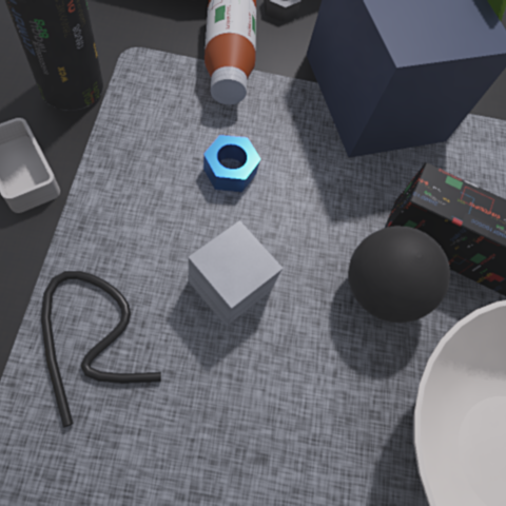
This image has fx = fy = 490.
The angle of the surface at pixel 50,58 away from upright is 0°.
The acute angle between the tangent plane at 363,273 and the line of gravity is 23°.
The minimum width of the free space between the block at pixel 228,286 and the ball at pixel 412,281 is 0.05 m.
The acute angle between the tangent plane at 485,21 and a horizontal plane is 0°.
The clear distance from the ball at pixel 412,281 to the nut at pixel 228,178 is 0.10 m.
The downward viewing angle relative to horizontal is 65°.
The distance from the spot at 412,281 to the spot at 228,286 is 0.12 m.
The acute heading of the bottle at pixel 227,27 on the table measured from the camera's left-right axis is 89°.
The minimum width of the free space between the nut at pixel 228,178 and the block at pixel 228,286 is 0.05 m.
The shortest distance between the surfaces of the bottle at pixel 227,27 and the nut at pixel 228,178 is 0.04 m.
